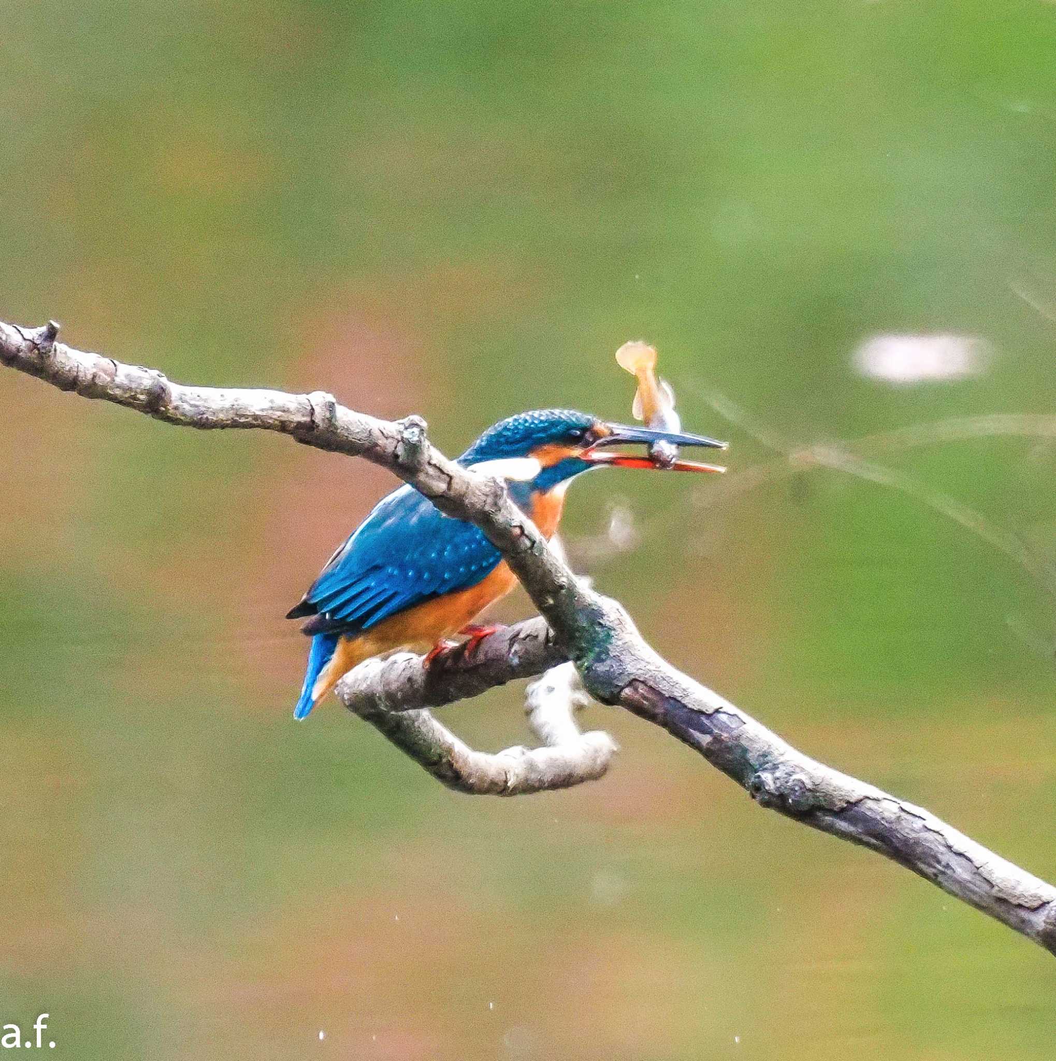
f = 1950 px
Camera distance of the spot at 98,518?
Estimated at 0.642 m.
In this picture, how far from the camera is the kingfisher seen at 452,555?
It's about 0.515 m away.
the depth at the spot at 941,225?
It's about 0.657 m away.
Please tell me the depth of the spot at 731,352 as seen from the camera.
The camera is 0.653 m from the spot at 731,352.
Estimate how far from the lens the spot at 760,904 is.
I'd estimate 0.653 m.
Measure the spot at 731,352 to the kingfisher seen at 452,555, straight line.
About 0.177 m apart.
